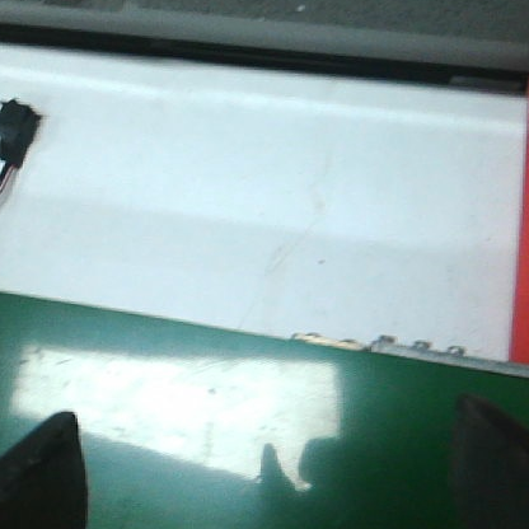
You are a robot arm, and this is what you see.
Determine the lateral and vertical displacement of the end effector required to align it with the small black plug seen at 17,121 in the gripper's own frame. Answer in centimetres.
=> Left 15.0cm and up 2.9cm
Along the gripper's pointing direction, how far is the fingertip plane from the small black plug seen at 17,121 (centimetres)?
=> 28.5cm
